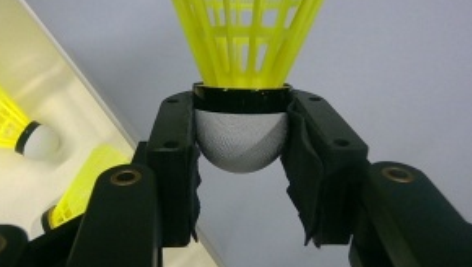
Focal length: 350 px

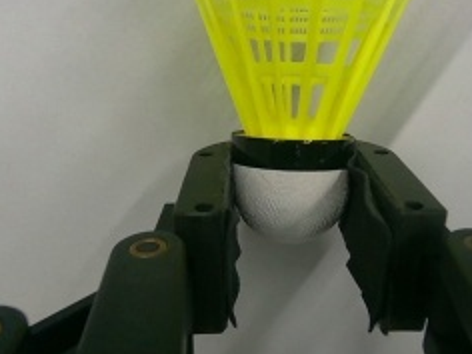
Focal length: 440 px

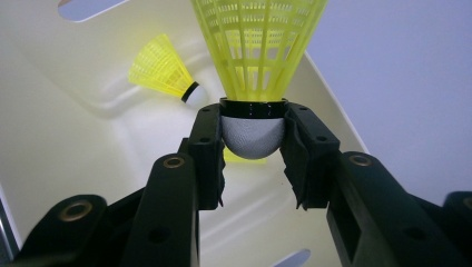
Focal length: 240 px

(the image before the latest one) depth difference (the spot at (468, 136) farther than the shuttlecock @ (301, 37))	4.9 centimetres
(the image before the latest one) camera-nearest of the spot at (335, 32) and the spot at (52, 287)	the spot at (335, 32)
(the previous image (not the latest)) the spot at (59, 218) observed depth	12.1 centimetres
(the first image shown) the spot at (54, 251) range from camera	6.7 centimetres
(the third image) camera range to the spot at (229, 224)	25.9 centimetres
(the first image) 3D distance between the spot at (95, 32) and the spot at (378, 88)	24.3 centimetres
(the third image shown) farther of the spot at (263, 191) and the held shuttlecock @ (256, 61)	the spot at (263, 191)
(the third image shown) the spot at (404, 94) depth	29.0 centimetres
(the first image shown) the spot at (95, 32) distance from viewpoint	29.5 centimetres
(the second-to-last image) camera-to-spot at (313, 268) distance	11.9 centimetres
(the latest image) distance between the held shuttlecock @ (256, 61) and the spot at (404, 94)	27.7 centimetres
